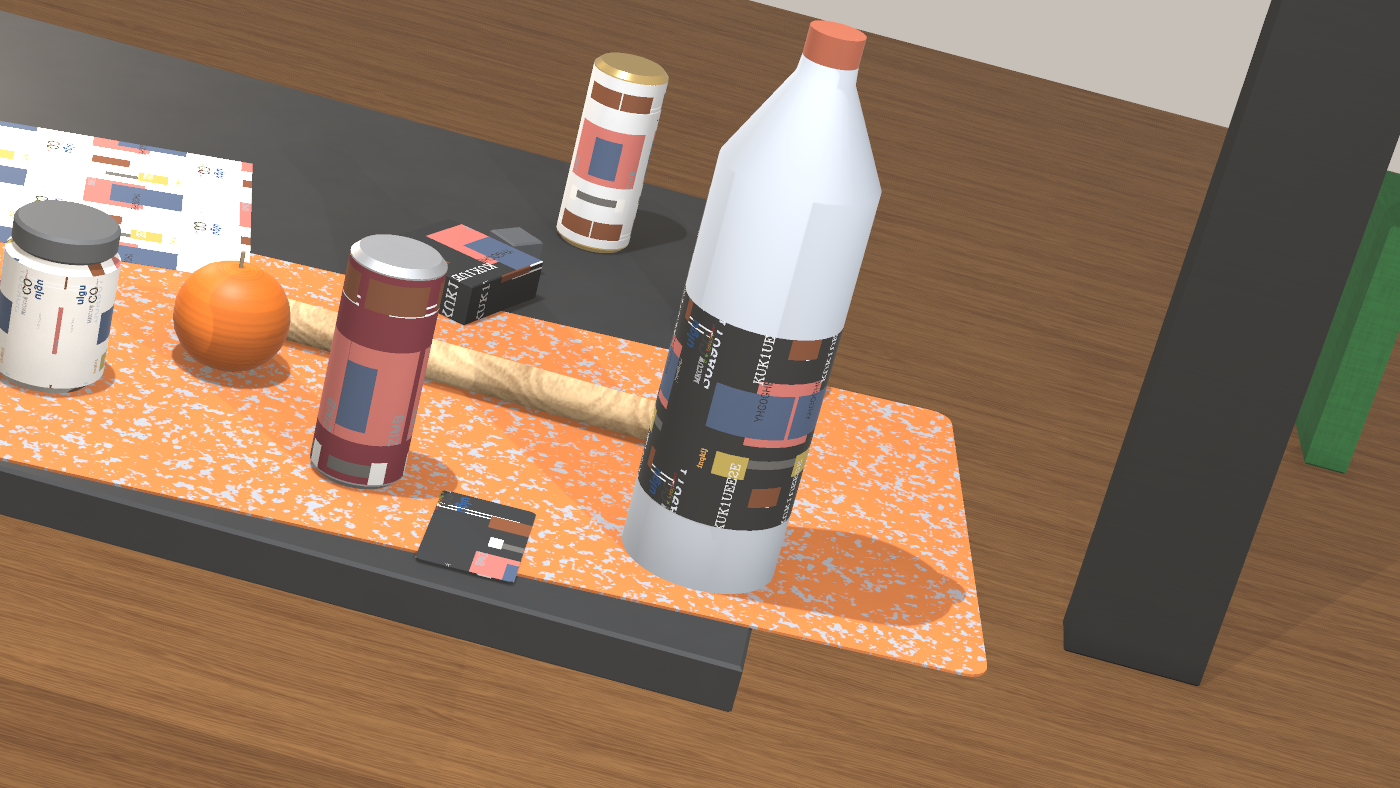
Looking at the picture, what's the actual width of the can @ (612, 152)? Give it in cm.
The can @ (612, 152): about 5 cm.
Give me the width of the bottle @ (758, 328), please. Give it in cm.
Roughly 9 cm.
The length of the can @ (612, 152) is what? Give it in cm.
close to 14 cm
